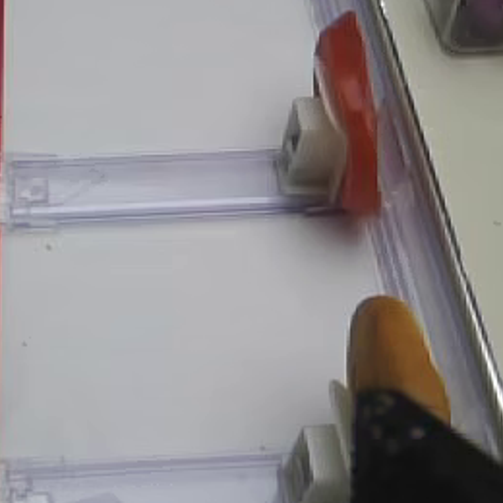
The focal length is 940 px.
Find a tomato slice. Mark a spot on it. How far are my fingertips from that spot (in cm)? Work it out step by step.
Where the fingertips would meet: at (120, 458), depth ≈ 12.1 cm
Tomato slice: at (345, 86), depth ≈ 36.5 cm
Ahead = object depth - fingertip depth = 36.5 - 12.1 = 24.4 cm
Right of the fingertips ≈ 8.8 cm
Down from the fingertips ≈ -8.7 cm
Total distance = √(ahead² + right² + down²) = √(24.4² + 8.8² + (-8.7)²) = 27.4 cm
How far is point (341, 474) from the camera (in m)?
0.295
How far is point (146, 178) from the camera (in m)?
0.416
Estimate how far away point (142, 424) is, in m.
0.352
